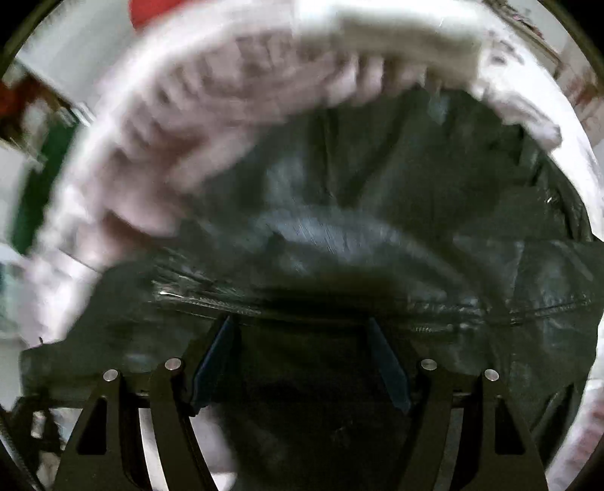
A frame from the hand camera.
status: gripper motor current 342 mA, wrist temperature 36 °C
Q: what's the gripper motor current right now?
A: 342 mA
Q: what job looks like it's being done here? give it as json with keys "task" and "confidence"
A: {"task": "grasping or moving a black leather-like garment or bag", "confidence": "medium"}
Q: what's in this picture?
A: a two-fingered gripper is reaching over a crumpled black leather-looking item lying on a pale pink and white patterned fabric.
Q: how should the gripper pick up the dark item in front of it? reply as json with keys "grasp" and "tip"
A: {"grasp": "pinch a fold or edge of the material between the two fingers", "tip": "lift slowly so it doesn't slip or drag other things along"}
Q: please estimate depth for the point at [196, 124]
Measure in millimeters.
A: 207 millimeters
